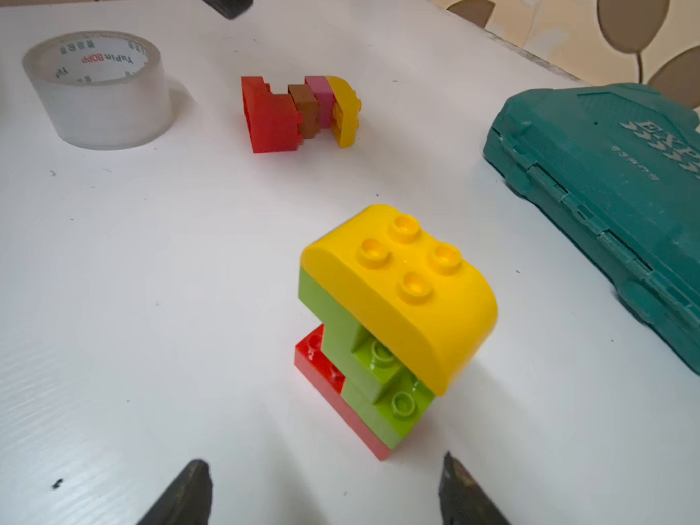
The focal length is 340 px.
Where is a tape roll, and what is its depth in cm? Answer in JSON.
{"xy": [97, 90], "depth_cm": 25.4}
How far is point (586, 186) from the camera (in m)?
0.24
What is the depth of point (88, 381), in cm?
16.7
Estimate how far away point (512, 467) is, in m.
0.17
